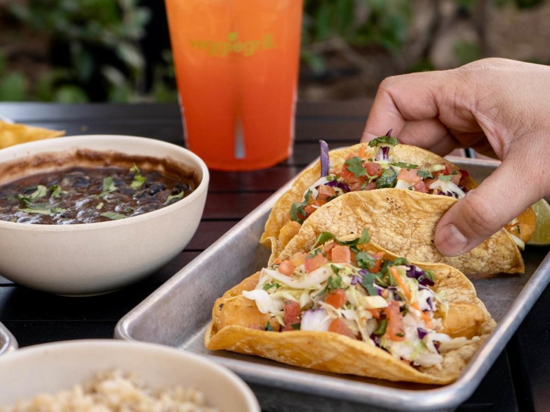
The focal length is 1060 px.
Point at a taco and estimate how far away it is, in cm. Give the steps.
Pixel: (354, 315)
Endpoints: (213, 306), (493, 322)
Size in pixels = sqrt((493 - 213)^2 + (322 - 306)^2) = 280 px
Physical size: about 13.5 cm
Depth = focal length * physical size / size in pixels = 1060 * 13.5 / 280 = 51.1 cm
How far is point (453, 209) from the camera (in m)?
0.57
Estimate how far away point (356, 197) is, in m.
0.59
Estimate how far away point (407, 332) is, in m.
0.50
